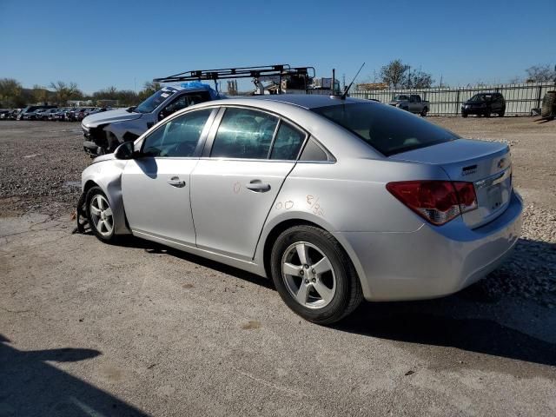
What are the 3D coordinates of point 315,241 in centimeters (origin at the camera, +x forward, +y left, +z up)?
(324, -26, -23)

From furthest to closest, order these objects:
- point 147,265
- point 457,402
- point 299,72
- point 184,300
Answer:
point 299,72
point 147,265
point 184,300
point 457,402

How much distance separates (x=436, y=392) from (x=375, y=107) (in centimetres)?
246

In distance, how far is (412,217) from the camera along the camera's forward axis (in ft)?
9.36

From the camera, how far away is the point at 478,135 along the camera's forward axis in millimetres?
18016

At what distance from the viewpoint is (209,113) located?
4.25 metres

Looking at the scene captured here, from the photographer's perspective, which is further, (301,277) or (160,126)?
(160,126)

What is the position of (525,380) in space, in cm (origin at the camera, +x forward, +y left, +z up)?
(271, -145, -101)

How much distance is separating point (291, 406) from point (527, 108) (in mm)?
37910

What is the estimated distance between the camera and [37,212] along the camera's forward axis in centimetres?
715

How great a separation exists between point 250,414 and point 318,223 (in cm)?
129

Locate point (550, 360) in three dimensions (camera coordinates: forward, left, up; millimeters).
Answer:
(2904, -1708, -951)

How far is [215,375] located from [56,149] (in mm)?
16790

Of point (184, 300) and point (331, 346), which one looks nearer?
point (331, 346)

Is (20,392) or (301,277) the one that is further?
(301,277)

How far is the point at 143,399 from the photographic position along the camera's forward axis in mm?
2662

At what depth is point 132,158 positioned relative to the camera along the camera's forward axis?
15.7 ft

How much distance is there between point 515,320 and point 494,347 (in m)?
0.46

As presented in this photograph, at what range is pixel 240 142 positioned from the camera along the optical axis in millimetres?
3908

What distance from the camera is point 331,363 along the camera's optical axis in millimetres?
2951

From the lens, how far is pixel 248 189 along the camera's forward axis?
365cm

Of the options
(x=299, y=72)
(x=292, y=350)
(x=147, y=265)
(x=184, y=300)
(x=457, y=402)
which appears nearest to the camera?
(x=457, y=402)

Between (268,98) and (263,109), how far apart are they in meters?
0.22
